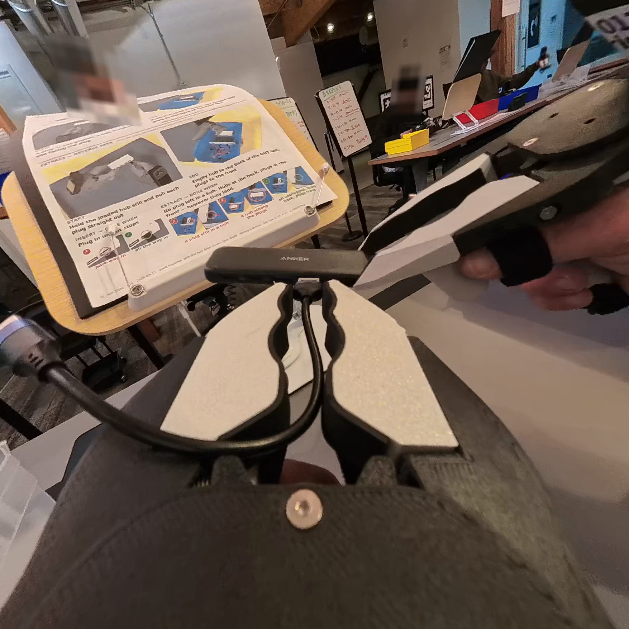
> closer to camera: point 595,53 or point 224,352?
Point 224,352.
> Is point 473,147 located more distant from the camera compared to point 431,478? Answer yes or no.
Yes.
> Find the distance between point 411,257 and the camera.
6.3 in.
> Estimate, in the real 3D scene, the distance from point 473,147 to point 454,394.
105.9 in.
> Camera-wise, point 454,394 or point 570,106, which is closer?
Point 454,394.
